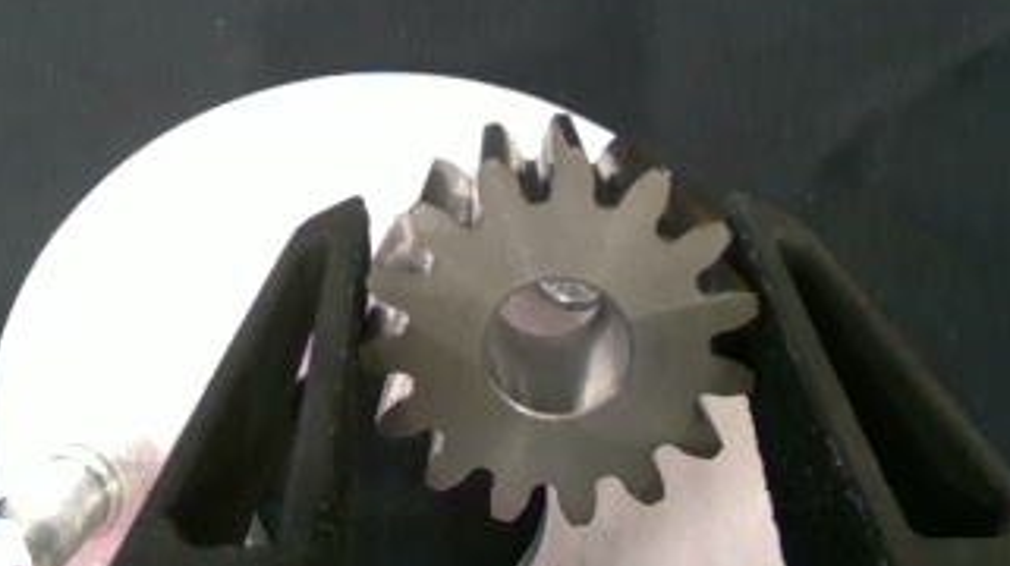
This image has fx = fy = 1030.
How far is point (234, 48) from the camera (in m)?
0.159
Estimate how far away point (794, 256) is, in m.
0.105
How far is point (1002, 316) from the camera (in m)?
0.161
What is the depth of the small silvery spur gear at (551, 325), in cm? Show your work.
Real size ≈ 3.7 cm
Edges: (387, 239), (697, 401)
Size in pixels = sqrt((697 - 387)^2 + (401 - 239)^2) = 350 px
Distance = focal length * real size / size in pixels = 1030 * 3.7 / 350 = 10.9 cm
